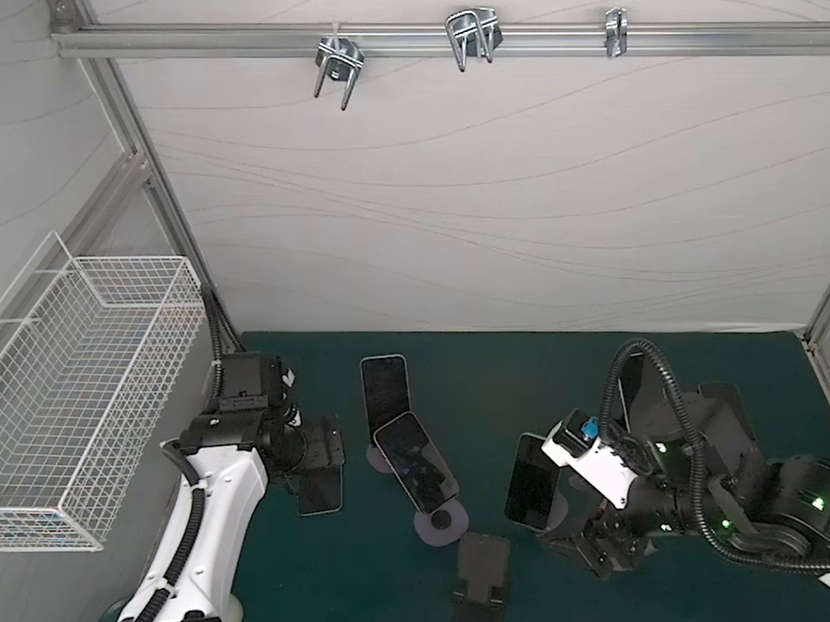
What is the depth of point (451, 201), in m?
1.043
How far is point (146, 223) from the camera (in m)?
1.001
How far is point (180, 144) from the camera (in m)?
0.955
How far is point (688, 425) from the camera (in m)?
0.477
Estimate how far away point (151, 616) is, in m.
0.428
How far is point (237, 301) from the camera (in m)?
1.200
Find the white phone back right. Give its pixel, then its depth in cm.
(650, 419), 51.3 cm
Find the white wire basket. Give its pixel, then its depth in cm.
(31, 437), 69.2 cm
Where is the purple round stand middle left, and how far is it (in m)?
(447, 525), 0.975 m
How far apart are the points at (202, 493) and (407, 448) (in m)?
0.408
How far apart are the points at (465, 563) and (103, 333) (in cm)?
55.9
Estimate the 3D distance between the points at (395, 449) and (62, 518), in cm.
42.2
